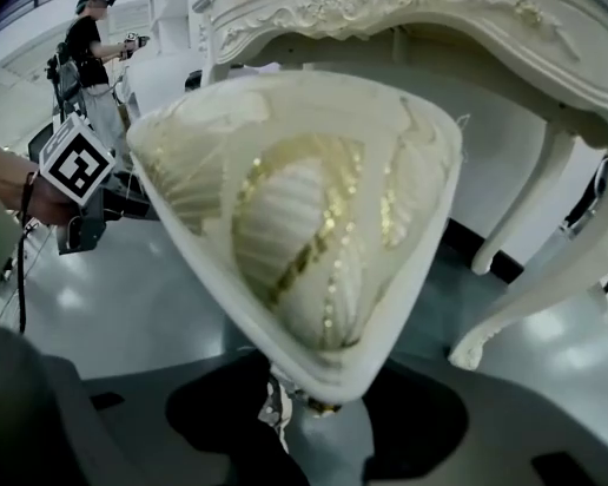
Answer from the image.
(1) Is point (477, 219) less than 300 mm from the camera? Write 1 for yes and 0 for no.
Solution: 0
(2) Depth estimate for point (455, 271), please. Measure in millimeters.
Solution: 510 mm from the camera.
(3) Point (440, 254) is how far from point (455, 271) (millimeters)?
Solution: I'd say 87 mm.
(4) Please report the distance between the lens and point (440, 254). Measure in millimeters.
Solution: It's roughly 563 mm from the lens.
(5) Say whether point (477, 300) is located less than 300 mm from the camera that shot this. Write 1 for yes and 0 for no.
Solution: 0
(6) Any idea how far point (477, 300) is from point (467, 308) (millimeters)?
Solution: ~69 mm
